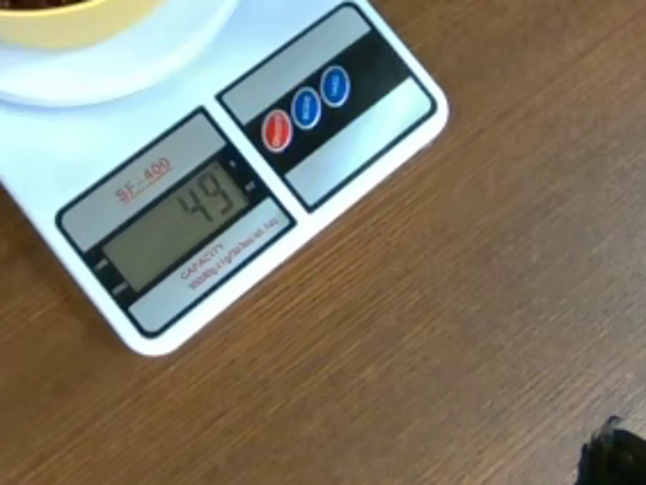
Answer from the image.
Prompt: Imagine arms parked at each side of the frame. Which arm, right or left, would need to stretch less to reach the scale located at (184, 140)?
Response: left

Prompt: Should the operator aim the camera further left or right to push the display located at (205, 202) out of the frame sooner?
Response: right

